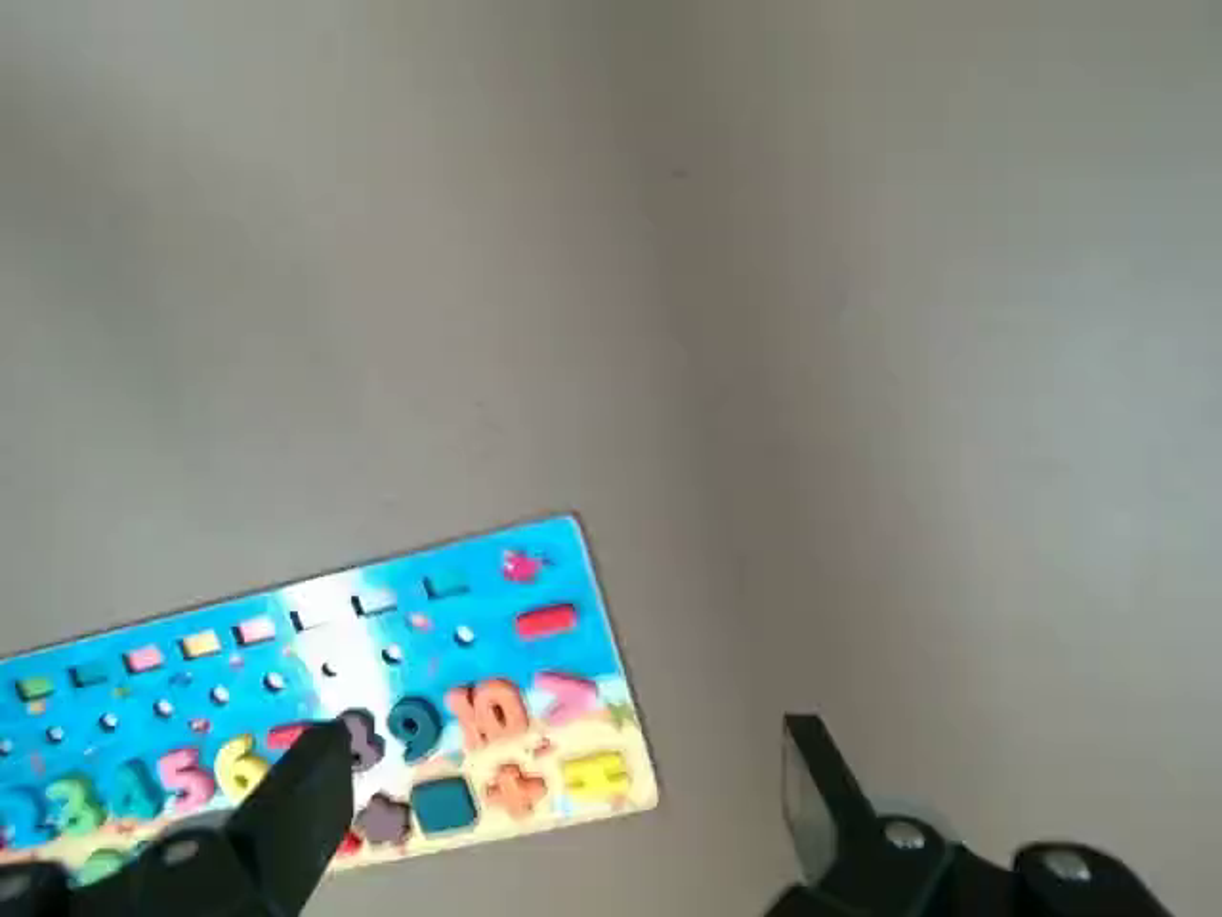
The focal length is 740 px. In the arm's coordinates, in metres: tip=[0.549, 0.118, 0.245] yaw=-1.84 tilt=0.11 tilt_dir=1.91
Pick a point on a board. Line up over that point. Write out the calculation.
Board: at (464, 658)
Spot straight below the gripper: (638, 484)
Gap right in the image ≈ -0.098 m
Gap up in the image ≈ -0.102 m
Image right, in the arm's axes = (cos(yaw), sin(yaw)) = (cos(-1.84), sin(-1.84)) = (-0.266, -0.964)
Image up, in the arm's axes = (-sin(yaw), cos(yaw)) = (0.964, -0.266)
Move = gap right × image right + gap up × image up = -0.098 × (-0.266, -0.964) + (-0.102) × (0.964, -0.266) = (-0.072, 0.122) m
Target = tip + move = (0.549, 0.118) + (-0.072, 0.122) = (0.477, 0.240) m
Distance to move = √((-0.072)² + 0.122²) = 0.142 m
Lined up before moving (within 0.02 m)? 0.142 ≥ 0.02, so no
